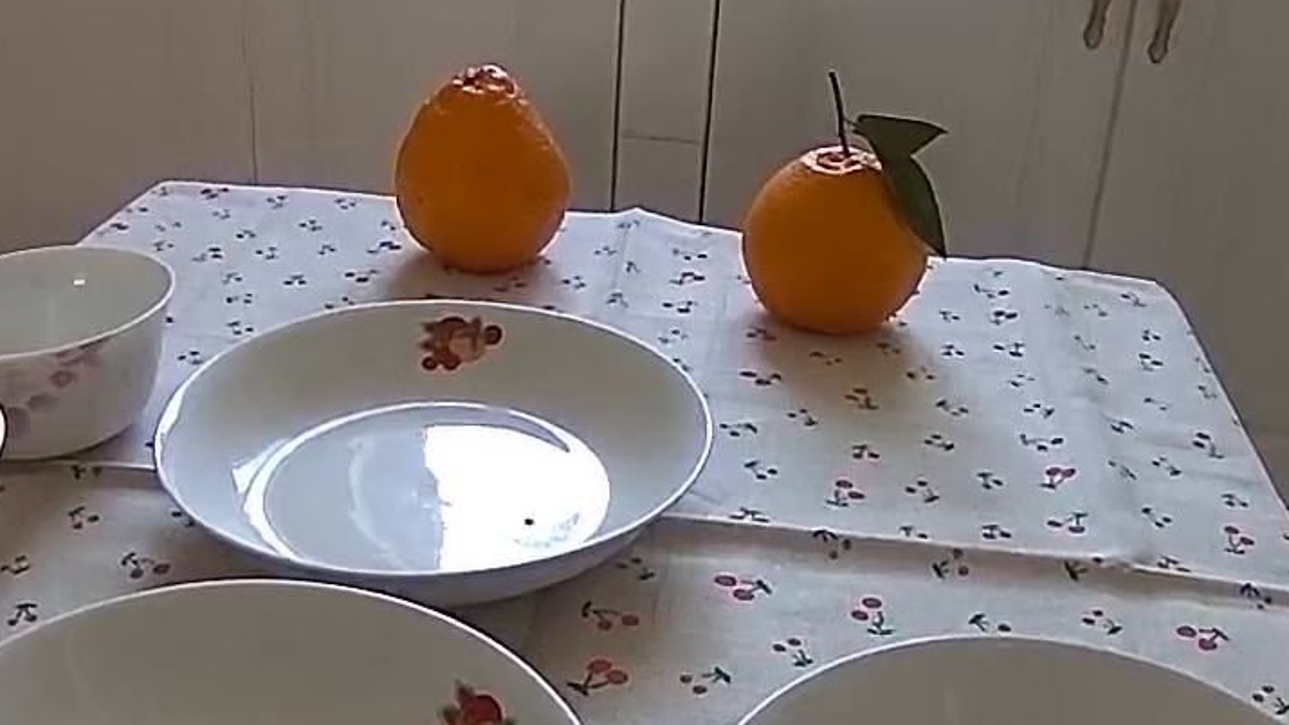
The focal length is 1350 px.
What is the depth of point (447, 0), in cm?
117.2
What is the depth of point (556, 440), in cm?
47.4
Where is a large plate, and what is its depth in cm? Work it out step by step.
Position in the image: (457, 457)
Edges: (155, 453), (705, 453)
Span in pixels = 705 - 155 = 550 px
Real span ~ 17.9 cm
Depth = focal length * real span / span in pixels = 1350 * 17.9 / 550 = 43.9 cm
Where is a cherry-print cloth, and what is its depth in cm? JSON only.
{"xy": [1026, 457], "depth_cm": 51.3}
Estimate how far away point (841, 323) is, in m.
0.58
